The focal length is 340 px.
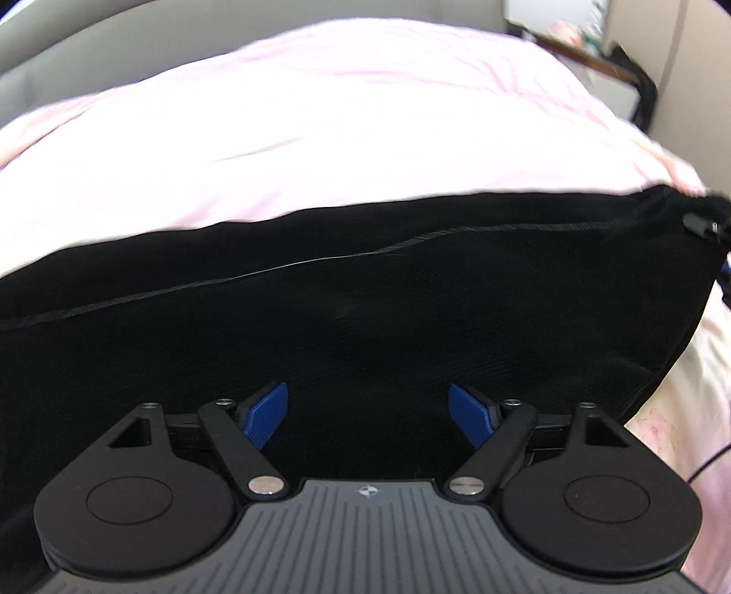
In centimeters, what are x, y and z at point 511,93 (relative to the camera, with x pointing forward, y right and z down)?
(60.6, 30.1, -46.1)

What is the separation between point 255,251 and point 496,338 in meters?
0.18

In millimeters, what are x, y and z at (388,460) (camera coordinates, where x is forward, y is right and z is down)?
(164, 7, 81)

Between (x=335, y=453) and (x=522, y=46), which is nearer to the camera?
(x=335, y=453)

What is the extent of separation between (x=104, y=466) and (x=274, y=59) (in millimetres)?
752

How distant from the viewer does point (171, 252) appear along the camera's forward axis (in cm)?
23.6

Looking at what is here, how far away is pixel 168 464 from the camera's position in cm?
6.0

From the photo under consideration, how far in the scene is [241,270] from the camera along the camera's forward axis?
9.19 inches

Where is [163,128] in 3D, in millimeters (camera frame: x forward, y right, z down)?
(392, -316, -263)

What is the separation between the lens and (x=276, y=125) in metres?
0.39

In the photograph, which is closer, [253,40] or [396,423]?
[396,423]

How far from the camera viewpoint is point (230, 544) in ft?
0.14

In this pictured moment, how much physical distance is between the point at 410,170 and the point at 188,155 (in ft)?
0.88

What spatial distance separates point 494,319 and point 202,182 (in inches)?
12.13

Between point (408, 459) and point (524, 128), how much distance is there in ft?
1.69

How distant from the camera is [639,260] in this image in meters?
0.28

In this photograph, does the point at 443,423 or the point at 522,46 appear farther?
the point at 522,46

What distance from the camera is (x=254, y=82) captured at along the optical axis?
49.9 cm

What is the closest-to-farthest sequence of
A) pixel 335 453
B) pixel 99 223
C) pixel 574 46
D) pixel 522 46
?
pixel 335 453, pixel 99 223, pixel 522 46, pixel 574 46

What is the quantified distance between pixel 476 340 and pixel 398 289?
63 mm

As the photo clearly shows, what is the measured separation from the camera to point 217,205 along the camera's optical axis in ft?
0.95

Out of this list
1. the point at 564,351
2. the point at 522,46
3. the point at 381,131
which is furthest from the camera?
the point at 522,46

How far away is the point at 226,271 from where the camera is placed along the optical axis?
23.2cm
